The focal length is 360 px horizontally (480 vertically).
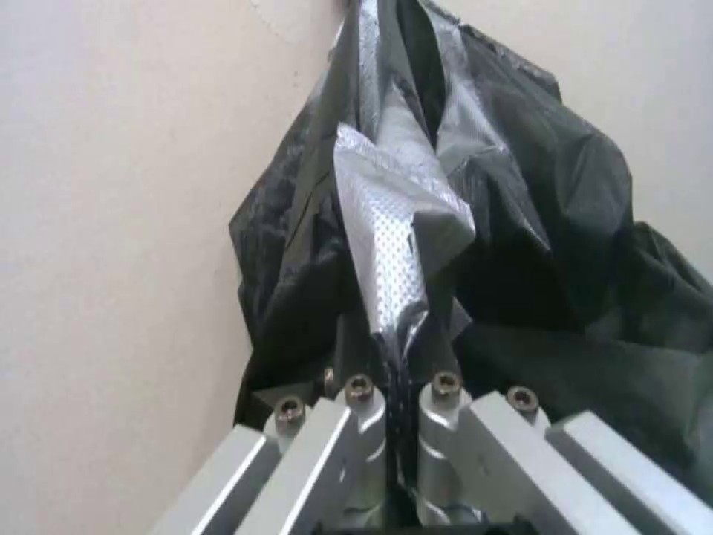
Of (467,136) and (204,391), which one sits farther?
(204,391)

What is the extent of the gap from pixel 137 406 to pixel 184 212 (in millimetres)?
97

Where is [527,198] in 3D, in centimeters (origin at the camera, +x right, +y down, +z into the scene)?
(7.4, -2.3, 15.6)

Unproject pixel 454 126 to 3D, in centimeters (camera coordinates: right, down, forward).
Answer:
(4.6, -5.0, 16.9)

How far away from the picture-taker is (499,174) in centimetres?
15.8

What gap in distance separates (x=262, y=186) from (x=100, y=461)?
0.16 meters

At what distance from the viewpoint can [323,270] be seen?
0.14 metres

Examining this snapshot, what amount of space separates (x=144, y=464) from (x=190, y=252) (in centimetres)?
10.8

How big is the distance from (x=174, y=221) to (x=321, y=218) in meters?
0.12

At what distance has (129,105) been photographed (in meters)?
0.21

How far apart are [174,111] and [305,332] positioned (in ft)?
0.46

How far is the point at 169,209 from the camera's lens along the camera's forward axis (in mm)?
219

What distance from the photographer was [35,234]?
206 millimetres

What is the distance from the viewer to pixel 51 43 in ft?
0.66

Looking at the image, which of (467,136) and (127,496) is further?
(127,496)

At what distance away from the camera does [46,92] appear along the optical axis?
0.657ft

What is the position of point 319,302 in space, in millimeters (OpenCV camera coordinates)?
(-14, 10, 146)

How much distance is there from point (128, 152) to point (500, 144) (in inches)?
8.07

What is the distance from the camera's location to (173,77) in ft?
0.70

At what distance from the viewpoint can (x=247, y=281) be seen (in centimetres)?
22.3
